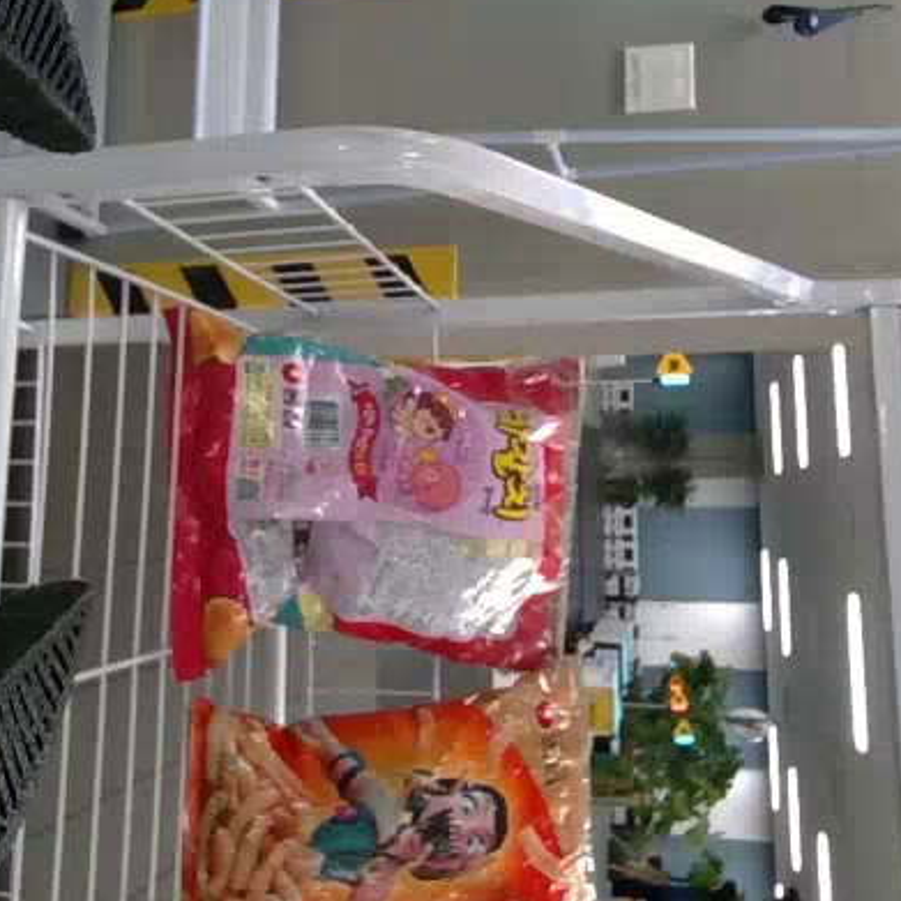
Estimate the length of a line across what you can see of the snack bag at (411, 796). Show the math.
Physical size ≈ 20.4 cm
Endpoints: (187, 796), (588, 796)
Apparent size = 588 - 187 = 401 px
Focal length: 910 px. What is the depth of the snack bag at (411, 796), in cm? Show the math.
Depth = focal length * physical size / apparent size = 910 * 20.4 / 401 = 46.3 cm
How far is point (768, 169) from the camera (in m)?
1.499
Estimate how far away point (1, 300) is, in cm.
31.5
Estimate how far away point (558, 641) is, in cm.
49.9
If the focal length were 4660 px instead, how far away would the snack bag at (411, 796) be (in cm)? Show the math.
Depth = focal length * physical size / apparent size = 4660 * 20.4 / 401 = 237.1 cm
